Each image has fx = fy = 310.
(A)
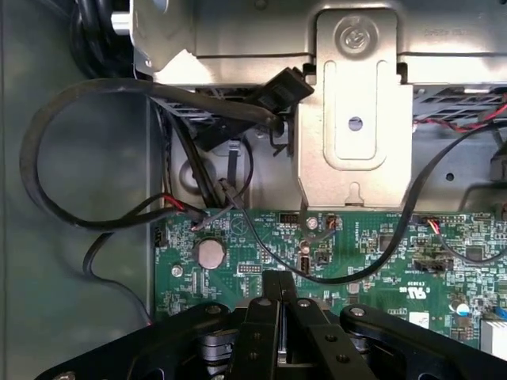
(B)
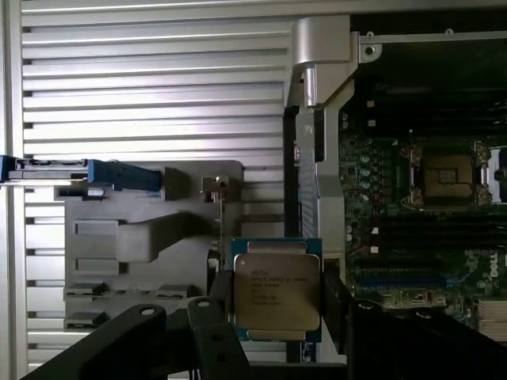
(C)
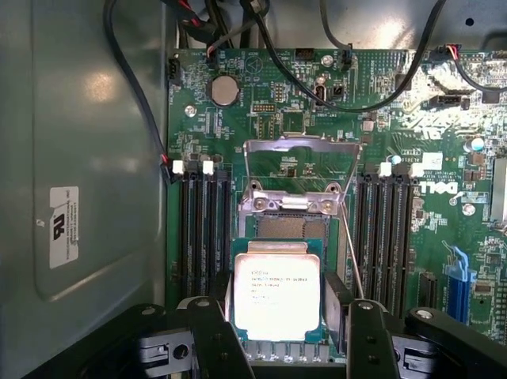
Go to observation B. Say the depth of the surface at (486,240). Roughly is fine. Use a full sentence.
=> In camera coordinates, the surface at (486,240) has a depth of 34 cm.
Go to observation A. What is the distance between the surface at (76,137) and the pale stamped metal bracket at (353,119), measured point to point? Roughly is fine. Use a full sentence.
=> The segment joining the surface at (76,137) and the pale stamped metal bracket at (353,119) has a length of 12 cm.
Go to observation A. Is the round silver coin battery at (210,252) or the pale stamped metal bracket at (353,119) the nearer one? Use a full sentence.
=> Looking at the round silver coin battery at (210,252) and the pale stamped metal bracket at (353,119), the camera sits closer to the pale stamped metal bracket.
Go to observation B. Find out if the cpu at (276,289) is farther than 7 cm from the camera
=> yep
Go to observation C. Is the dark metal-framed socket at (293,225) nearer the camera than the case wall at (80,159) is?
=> nope
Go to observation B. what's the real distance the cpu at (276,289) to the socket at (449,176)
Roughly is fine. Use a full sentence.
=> Measured point to point, the cpu at (276,289) and the socket at (449,176) are 29 cm apart.
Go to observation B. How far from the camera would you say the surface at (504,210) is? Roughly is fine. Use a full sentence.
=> Looking through the camera, the surface at (504,210) is about 34 cm away.
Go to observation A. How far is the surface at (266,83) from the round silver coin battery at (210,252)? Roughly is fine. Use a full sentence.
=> Taking depth into account, the surface at (266,83) and the round silver coin battery at (210,252) are 13 cm apart.
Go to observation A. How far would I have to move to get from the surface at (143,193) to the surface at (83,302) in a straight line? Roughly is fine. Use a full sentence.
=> The direct distance between the surface at (143,193) and the surface at (83,302) works out to 8 cm.
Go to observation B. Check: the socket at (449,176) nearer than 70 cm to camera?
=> yep
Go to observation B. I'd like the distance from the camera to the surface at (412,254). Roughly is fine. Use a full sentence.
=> The surface at (412,254) is at a depth of 35 cm.
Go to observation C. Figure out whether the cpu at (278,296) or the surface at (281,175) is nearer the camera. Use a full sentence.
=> When the surface at (281,175) and the cpu at (278,296) are compared by distance to the camera, the closer is the cpu at (278,296).
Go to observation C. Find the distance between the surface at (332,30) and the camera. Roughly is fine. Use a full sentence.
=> From the lens, the surface at (332,30) is about 23 cm away.
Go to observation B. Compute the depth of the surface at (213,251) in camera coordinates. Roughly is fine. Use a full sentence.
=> The estimated depth of the surface at (213,251) from the camera is 30 cm.
